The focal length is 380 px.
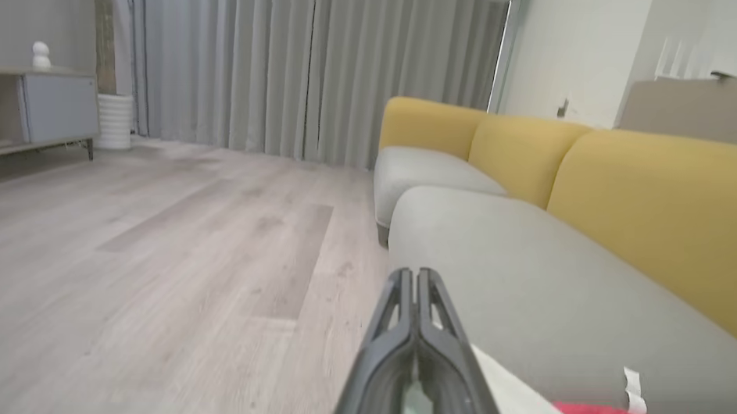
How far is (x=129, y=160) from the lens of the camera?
2.57m

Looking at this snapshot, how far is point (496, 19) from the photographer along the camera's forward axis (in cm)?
324.6

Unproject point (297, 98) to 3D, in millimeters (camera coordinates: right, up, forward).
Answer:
(-584, 902, 3389)

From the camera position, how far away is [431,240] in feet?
2.88

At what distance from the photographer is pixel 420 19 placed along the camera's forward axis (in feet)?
10.65

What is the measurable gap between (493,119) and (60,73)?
7.622ft

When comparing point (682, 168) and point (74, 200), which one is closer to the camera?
point (682, 168)

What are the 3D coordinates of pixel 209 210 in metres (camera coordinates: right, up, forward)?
(-0.744, -0.021, 1.890)

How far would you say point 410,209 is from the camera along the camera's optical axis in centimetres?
119.8

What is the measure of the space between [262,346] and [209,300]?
27.1 cm

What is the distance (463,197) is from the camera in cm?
126.7

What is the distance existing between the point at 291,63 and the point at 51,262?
8.234 ft

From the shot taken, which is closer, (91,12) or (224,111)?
(91,12)

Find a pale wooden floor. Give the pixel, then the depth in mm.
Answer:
(145,265), 1283 mm

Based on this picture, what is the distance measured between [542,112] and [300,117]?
198.0cm

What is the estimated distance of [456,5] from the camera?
126.93 inches

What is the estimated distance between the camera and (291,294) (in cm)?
122.2

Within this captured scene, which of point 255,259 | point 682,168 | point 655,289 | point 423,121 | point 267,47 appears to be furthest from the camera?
point 267,47
